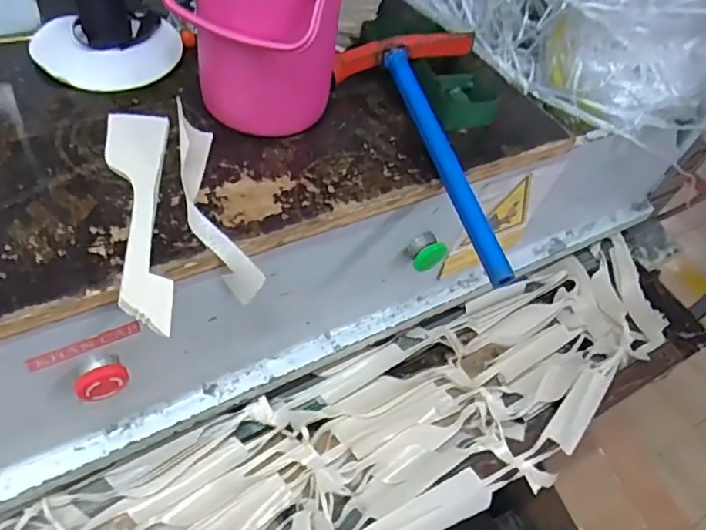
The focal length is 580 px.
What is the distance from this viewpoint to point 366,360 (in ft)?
2.301

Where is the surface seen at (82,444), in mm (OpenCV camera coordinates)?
(-250, 166, 533)

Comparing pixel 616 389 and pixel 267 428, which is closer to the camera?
pixel 267 428

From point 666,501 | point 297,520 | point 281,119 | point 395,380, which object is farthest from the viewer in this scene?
point 666,501

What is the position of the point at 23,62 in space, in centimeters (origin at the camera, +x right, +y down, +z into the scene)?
(-30.5, -18.7, 53.4)

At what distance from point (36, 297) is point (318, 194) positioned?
0.731 feet

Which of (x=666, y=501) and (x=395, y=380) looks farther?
(x=666, y=501)

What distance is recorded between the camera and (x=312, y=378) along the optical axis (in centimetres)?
68.8

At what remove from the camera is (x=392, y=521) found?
21.97 inches

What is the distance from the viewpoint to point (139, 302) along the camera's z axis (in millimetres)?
388

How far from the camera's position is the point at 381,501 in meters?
0.599

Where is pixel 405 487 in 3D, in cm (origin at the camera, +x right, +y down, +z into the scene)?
(5.6, 23.5, 61.1)

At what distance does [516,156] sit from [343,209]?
206 millimetres

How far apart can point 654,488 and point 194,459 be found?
1366 mm

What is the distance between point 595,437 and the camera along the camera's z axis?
4.961 ft

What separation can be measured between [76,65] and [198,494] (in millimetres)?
431

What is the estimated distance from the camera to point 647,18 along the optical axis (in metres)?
0.663

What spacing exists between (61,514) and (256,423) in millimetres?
200

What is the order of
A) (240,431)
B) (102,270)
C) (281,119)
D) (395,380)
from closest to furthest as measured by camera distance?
1. (102,270)
2. (281,119)
3. (240,431)
4. (395,380)

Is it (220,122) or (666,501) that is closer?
(220,122)

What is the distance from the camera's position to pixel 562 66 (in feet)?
2.428

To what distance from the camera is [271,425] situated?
626 millimetres

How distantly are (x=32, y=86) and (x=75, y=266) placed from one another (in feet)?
0.732
